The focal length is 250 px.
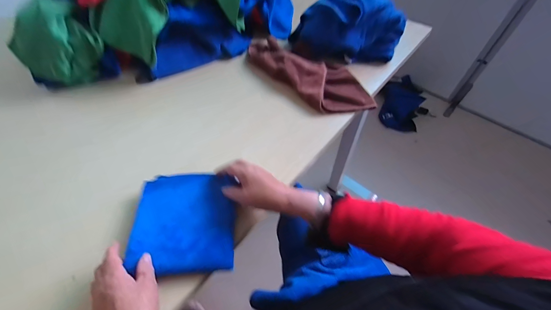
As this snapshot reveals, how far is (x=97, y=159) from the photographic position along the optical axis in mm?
657

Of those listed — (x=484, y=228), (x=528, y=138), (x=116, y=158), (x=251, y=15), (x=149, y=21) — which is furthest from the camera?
(x=528, y=138)

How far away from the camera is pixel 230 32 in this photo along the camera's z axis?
72.3 centimetres

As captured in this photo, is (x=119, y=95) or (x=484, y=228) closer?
(x=484, y=228)

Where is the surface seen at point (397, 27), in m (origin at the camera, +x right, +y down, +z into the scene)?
(0.325, -0.340, 0.661)

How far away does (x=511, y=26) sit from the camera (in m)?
1.385

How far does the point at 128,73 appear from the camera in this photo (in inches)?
28.55

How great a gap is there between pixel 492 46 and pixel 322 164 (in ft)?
4.190

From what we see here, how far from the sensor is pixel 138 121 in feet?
2.358

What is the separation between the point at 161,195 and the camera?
0.439 metres

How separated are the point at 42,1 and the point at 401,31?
92.7 cm

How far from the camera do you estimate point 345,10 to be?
2.090 ft

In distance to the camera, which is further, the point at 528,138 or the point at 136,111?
the point at 528,138

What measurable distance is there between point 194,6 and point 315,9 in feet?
1.077

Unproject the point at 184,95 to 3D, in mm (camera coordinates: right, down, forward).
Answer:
(-278, -183, 756)

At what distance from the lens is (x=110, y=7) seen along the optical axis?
0.611 meters

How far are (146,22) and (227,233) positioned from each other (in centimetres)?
54.3

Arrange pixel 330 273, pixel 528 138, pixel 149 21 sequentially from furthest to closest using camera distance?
pixel 528 138 → pixel 149 21 → pixel 330 273

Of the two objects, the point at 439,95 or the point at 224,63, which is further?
the point at 439,95

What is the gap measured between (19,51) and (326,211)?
2.850 ft

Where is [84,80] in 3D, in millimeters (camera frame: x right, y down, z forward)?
(-543, -210, 703)

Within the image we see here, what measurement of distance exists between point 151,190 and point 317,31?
590mm

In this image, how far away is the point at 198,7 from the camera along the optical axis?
66.3 cm
